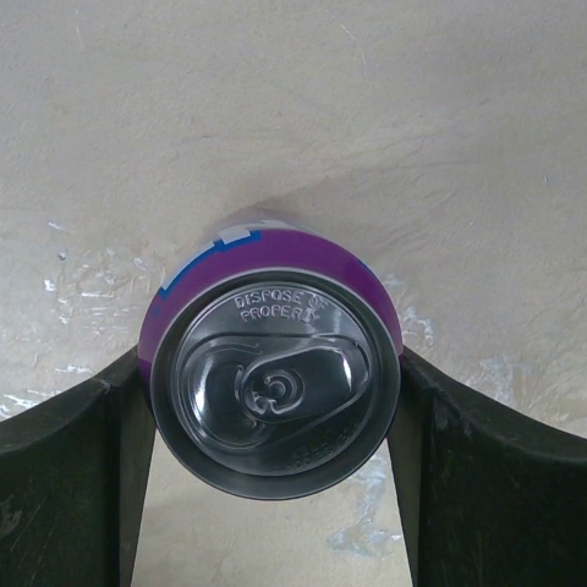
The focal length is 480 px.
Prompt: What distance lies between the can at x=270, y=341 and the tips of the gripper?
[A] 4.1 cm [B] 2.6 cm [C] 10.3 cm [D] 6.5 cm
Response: A

